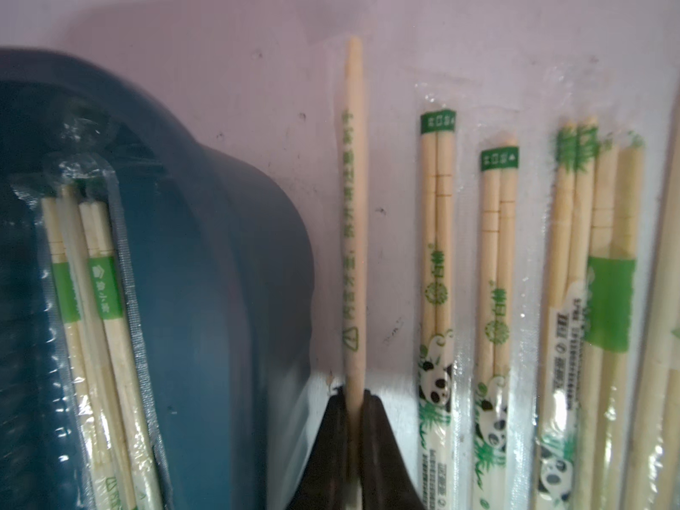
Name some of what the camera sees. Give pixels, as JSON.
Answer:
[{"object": "storage box", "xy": [207, 287]}]

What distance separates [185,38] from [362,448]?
0.487ft

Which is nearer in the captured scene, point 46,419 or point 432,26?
point 432,26

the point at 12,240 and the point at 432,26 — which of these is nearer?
the point at 432,26

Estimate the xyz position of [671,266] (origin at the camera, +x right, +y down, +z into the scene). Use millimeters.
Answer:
(100, 3, 82)

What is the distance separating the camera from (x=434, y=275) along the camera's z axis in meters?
0.10

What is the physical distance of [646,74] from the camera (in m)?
0.08

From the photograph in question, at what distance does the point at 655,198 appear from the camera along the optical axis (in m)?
0.08

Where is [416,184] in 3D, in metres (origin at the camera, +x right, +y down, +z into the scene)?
(0.027, -0.023, 0.100)

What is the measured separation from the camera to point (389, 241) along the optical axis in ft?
0.34

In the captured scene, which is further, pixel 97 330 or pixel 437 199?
pixel 97 330

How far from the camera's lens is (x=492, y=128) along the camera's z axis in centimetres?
9.1

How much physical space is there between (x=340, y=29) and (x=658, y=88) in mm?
99

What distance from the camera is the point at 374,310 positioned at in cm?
11.0

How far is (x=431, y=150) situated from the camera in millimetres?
96

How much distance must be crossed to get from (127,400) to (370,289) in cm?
12.8

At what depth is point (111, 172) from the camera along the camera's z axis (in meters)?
0.13

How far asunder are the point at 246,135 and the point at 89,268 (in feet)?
0.31
